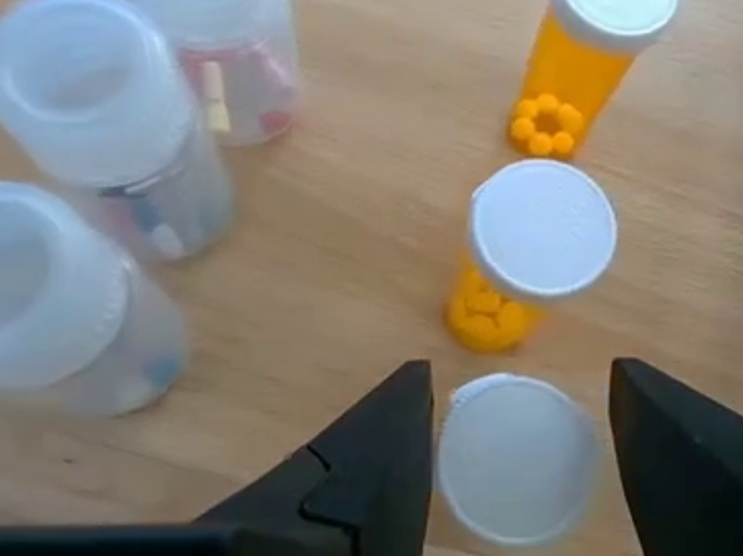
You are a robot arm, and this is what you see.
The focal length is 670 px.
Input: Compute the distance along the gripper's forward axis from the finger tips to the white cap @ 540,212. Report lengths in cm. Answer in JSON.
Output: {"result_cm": 1.8}
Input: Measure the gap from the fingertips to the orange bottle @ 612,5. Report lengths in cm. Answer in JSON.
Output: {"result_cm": 8.0}
